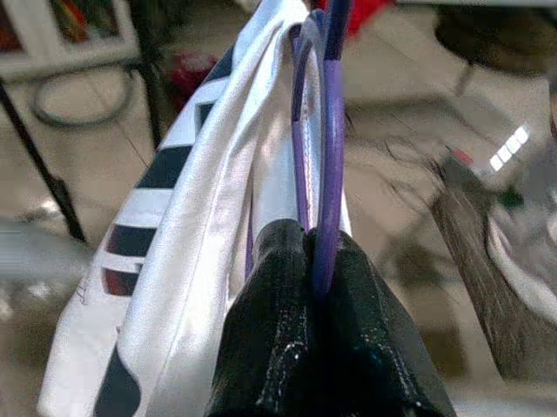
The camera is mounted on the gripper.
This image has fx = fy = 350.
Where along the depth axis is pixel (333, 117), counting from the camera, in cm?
The depth is 6.5 centimetres.
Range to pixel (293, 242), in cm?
Estimated at 7.9 centimetres.
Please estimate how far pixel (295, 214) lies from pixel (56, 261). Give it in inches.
Roughly 16.8 inches in a straight line.
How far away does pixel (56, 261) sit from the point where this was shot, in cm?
Roughly 44.9 centimetres.
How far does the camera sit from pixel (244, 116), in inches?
Its depth is about 6.2 inches.
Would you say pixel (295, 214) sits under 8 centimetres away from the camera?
Nope.
